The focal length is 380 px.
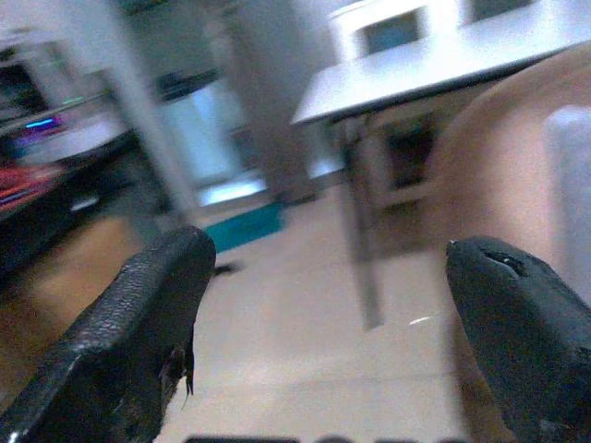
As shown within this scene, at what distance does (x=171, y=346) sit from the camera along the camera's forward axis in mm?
74

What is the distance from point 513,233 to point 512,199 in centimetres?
5.2

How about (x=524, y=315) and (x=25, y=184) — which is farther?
(x=25, y=184)

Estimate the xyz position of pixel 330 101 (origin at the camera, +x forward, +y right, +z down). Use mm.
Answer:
(903, 71, -287)

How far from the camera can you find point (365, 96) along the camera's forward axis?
0.861 meters

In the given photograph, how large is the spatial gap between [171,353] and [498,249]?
72 millimetres

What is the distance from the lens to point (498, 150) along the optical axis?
562mm

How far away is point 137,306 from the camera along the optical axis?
0.213 feet

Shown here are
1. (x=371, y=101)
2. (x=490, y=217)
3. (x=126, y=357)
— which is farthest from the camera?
(x=371, y=101)

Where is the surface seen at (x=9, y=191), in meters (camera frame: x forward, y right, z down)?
(0.931, -0.720, -0.074)

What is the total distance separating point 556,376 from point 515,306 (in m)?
0.014

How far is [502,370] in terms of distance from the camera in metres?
0.077

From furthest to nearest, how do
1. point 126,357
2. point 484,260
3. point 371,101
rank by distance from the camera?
point 371,101, point 484,260, point 126,357

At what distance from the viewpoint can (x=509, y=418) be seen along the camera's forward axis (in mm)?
75

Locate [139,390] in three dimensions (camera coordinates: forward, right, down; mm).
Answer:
(65, -28, 30)

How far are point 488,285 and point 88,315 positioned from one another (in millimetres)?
78

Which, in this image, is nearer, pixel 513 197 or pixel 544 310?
pixel 544 310

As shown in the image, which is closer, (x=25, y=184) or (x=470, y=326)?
(x=470, y=326)

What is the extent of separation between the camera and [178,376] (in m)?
0.075

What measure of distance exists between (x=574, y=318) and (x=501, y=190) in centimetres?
51.8

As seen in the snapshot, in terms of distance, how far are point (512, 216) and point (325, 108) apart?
0.492 meters

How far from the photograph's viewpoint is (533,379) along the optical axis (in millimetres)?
67

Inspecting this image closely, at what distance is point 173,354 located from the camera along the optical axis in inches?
2.92
